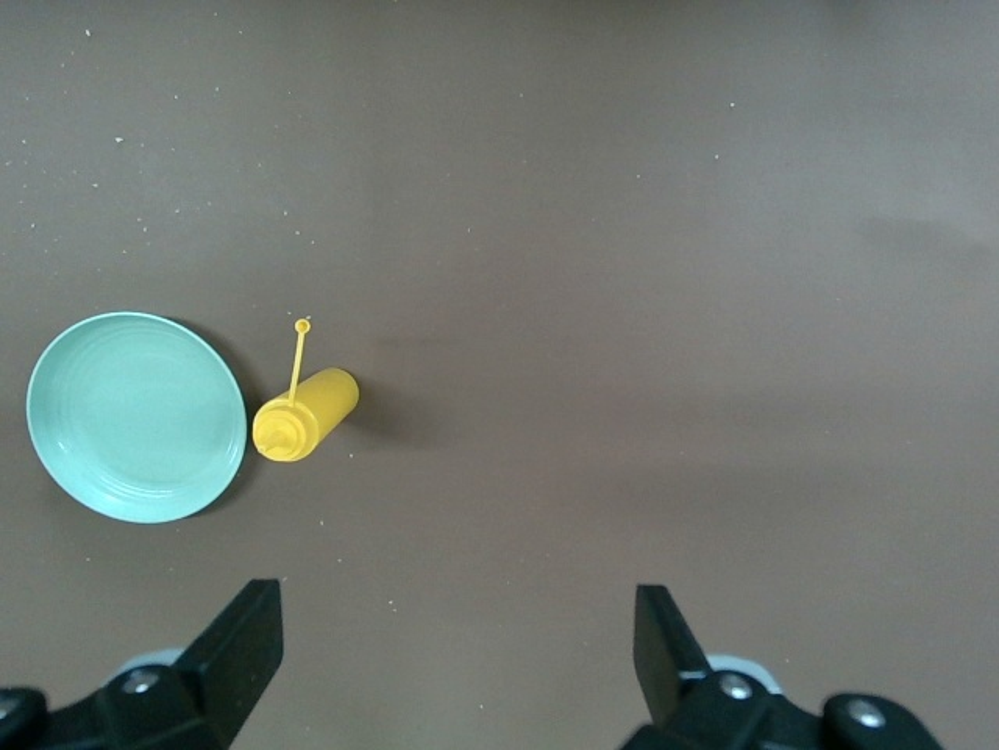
Operator: Which direction and how far sideways to align the fingertips with the yellow squeeze bottle at (292, 422) in mm?
Robot: About 137 mm to the left.
